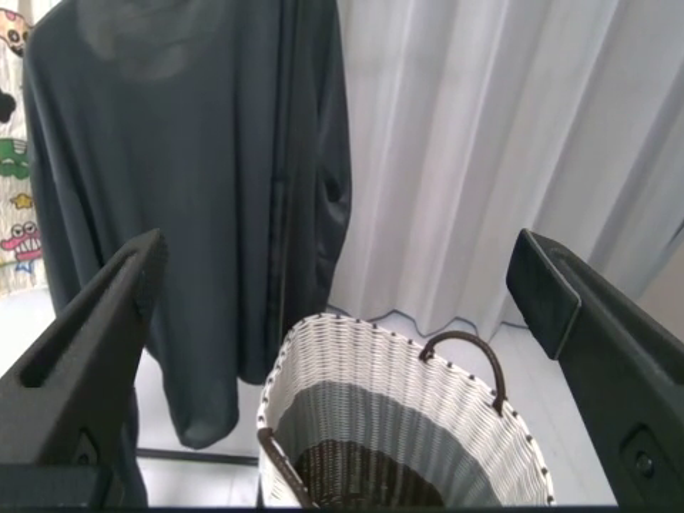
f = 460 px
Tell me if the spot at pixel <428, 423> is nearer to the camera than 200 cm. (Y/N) Y.
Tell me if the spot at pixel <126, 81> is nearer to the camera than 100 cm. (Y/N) Y.
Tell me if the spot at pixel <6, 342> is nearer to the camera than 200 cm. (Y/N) Y.
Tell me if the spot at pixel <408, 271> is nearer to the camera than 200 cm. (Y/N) Y.
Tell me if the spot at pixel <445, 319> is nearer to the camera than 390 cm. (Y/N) Y.
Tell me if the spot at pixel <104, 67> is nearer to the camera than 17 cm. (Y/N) N.
